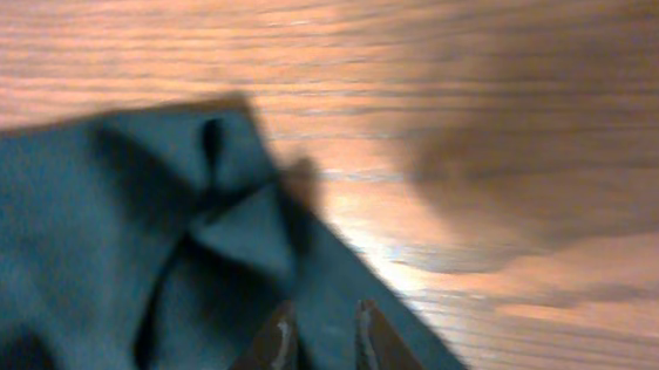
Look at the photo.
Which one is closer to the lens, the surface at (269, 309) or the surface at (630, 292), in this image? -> the surface at (630, 292)
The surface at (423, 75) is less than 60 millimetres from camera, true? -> no
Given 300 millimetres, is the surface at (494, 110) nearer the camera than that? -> yes
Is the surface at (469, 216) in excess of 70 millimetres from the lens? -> yes
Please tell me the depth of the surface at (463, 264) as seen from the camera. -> approx. 153 millimetres
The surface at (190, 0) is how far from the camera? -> approx. 179 millimetres
